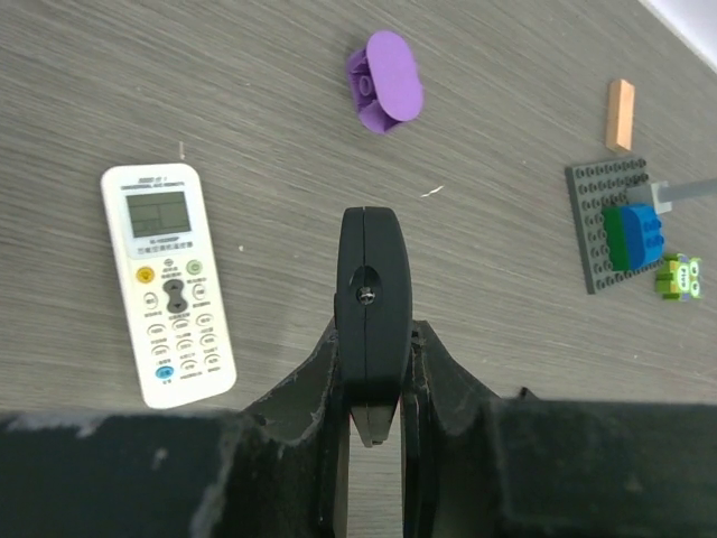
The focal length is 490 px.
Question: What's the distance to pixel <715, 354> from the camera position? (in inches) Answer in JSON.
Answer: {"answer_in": 22.9}

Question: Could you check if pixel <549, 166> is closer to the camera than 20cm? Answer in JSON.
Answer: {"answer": false}

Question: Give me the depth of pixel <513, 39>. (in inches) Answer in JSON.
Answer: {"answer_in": 17.3}

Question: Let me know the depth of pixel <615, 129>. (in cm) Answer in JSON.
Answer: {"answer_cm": 49.0}

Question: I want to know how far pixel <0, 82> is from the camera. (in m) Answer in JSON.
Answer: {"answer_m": 0.258}

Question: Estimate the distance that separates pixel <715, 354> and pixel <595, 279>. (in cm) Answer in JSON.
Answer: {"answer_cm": 27.1}

